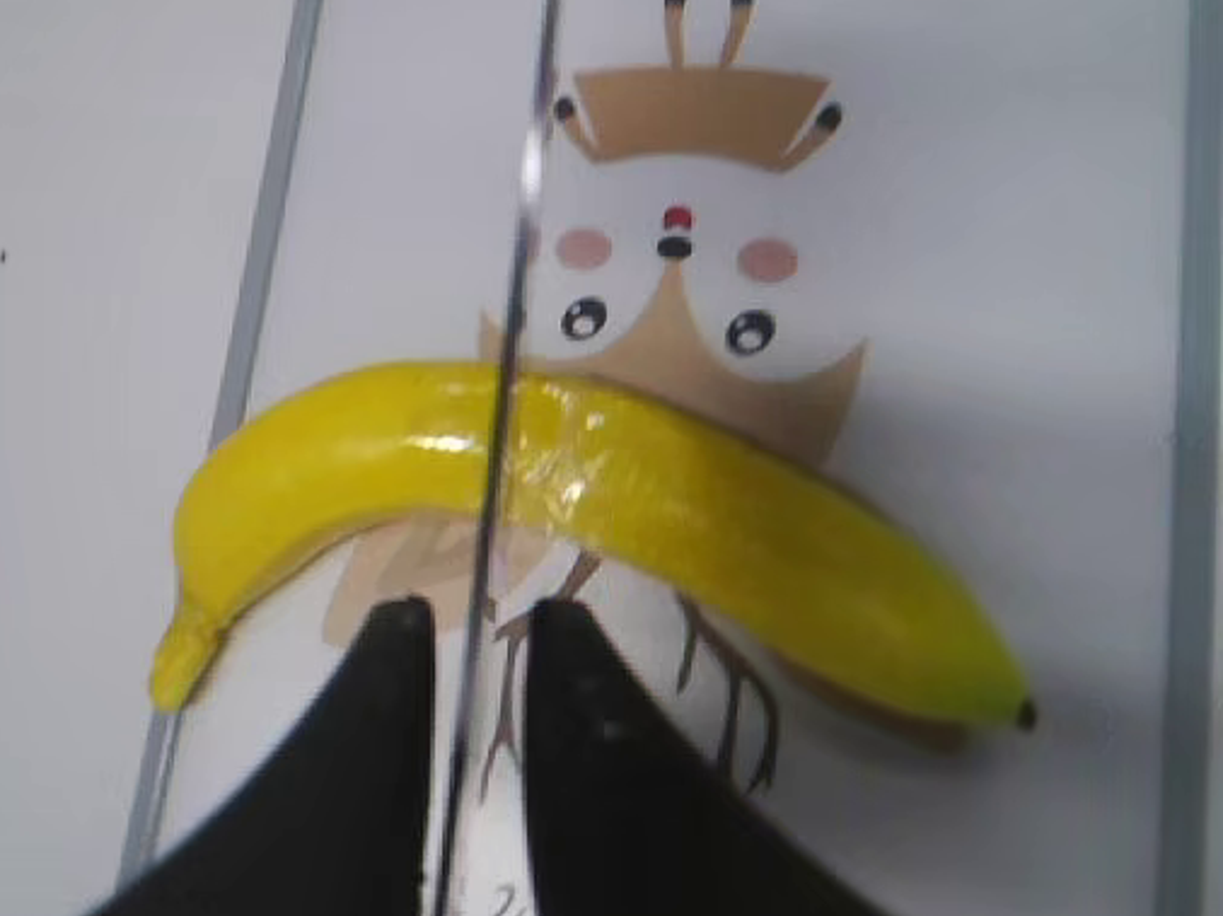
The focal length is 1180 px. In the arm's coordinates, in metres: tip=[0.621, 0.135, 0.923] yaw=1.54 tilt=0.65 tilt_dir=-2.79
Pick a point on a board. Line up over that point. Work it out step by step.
Board: at (946, 296)
Where the gripper would land: (651, 684)
Error right in the picture ≈ 0.065 m
Error up in the picture ≈ 0.080 m
Picture right, in the arm's axes = (cos(yaw), sin(yaw)) = (cos(1.54), sin(1.54)) = (0.031, 1.000)
Picture up, in the arm's axes = (-sin(yaw), cos(yaw)) = (-1.000, 0.031)
Move = error right × picture right + error up × picture up = 0.065 × (0.031, 1.000) + 0.080 × (-1.000, 0.031) = (-0.078, 0.067) m
Goal = tip + move = (0.621, 0.135) + (-0.078, 0.067) = (0.543, 0.202) m
Distance to move = √((-0.078)² + 0.067²) = 0.103 m
Lined up to begin with (within 0.02 m)? 0.103 ≥ 0.02, so no
